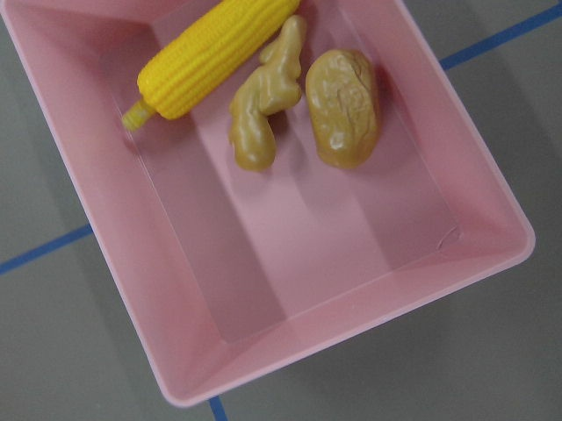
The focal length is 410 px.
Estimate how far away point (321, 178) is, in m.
0.348
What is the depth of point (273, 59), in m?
0.336
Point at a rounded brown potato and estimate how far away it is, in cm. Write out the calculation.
Location: (342, 92)
Edges: (338, 50), (348, 167)
Span in pixels = sqrt((348 - 338)^2 + (167 - 50)^2) = 117 px
True span ≈ 8.7 cm
Depth = focal length * true span / span in pixels = 410 * 8.7 / 117 = 30.5 cm
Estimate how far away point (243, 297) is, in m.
0.354
